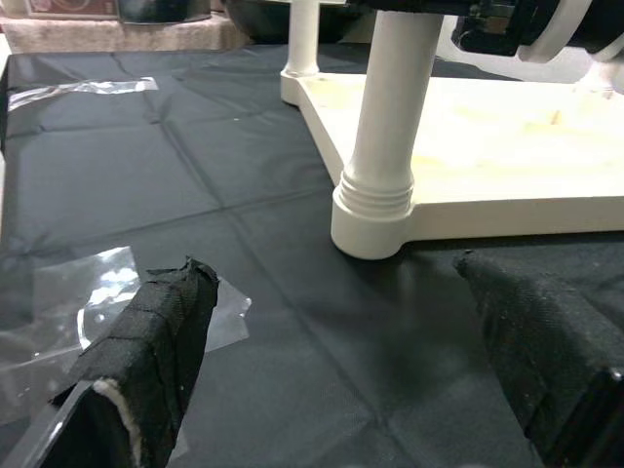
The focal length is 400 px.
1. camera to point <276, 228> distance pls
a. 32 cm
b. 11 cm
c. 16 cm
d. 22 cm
a. 32 cm
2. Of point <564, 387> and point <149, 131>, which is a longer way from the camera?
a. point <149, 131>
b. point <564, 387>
a. point <149, 131>
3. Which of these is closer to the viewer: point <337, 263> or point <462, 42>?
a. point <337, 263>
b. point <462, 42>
b. point <462, 42>
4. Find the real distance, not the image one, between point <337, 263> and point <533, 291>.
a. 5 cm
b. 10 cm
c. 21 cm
c. 21 cm
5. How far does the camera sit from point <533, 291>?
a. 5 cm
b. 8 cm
b. 8 cm
